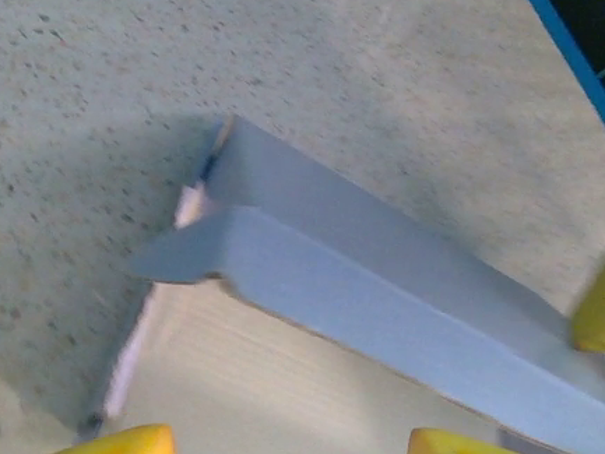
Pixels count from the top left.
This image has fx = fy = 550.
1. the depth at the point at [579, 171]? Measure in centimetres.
about 46.3cm
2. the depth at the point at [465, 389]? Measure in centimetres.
about 13.1cm
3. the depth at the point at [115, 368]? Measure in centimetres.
about 19.1cm
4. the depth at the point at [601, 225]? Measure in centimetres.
about 43.9cm
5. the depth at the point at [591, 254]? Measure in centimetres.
about 40.9cm
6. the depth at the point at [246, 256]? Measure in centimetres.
about 11.1cm
